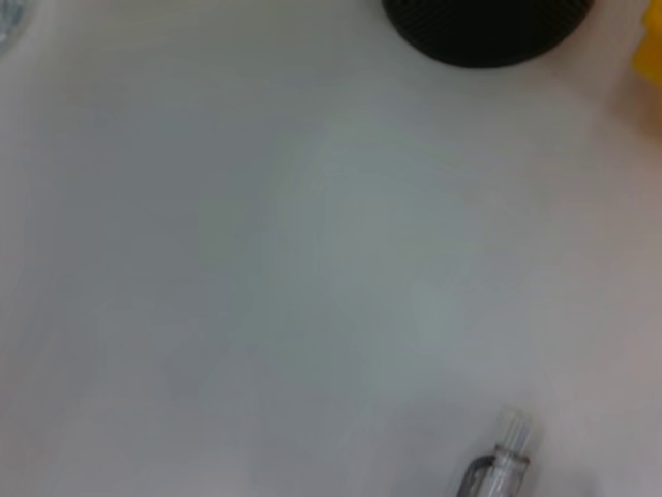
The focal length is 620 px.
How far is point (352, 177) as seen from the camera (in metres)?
0.225

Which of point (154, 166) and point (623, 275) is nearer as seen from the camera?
point (623, 275)

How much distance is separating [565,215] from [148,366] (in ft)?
0.502

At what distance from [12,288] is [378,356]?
0.141 meters

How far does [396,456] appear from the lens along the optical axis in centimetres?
20.4

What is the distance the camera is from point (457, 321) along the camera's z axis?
209mm

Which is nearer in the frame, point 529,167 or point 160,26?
point 529,167

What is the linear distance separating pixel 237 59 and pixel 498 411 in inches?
6.26

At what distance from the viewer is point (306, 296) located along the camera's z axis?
21.9cm

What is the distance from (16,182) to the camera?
248 mm

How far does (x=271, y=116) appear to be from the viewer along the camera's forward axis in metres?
0.235

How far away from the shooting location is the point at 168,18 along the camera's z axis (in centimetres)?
25.1

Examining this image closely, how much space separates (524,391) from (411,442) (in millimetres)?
40

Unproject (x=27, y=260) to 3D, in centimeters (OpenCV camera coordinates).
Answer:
(-11.8, 0.4, 24.0)

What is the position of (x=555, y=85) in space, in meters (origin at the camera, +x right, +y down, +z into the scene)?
(0.075, -0.057, 0.219)

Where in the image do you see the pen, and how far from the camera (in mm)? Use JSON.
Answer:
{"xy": [504, 456], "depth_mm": 194}

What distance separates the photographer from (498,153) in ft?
0.713
